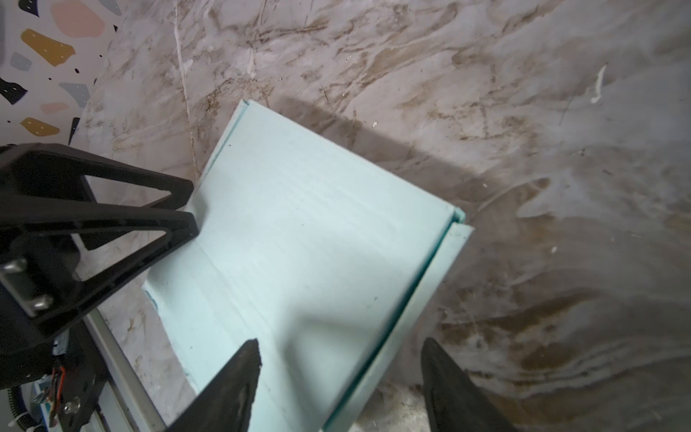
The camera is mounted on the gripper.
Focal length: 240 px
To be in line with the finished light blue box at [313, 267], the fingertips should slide 1.1 cm left.
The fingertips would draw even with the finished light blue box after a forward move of 2.6 cm.
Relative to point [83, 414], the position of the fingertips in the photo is higher.
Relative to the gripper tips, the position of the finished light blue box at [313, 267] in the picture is higher.
